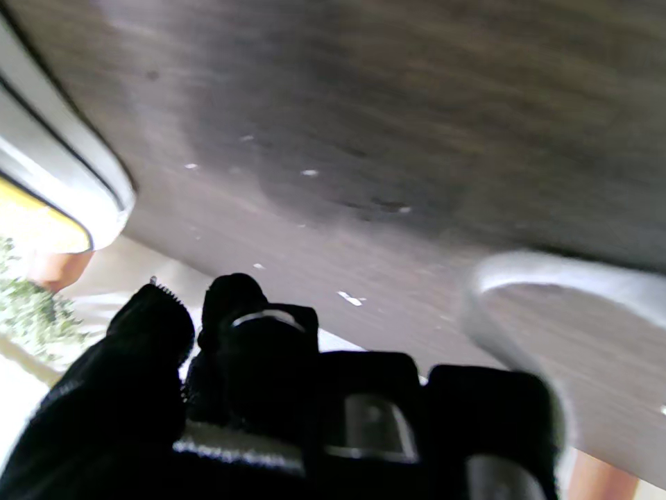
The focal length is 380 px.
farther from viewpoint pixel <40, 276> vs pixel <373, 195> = pixel <40, 276>
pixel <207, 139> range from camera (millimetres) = 103
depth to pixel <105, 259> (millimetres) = 430
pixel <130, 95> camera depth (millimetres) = 96
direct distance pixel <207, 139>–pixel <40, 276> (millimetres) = 459
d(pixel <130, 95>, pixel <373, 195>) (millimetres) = 69
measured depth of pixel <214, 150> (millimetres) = 109
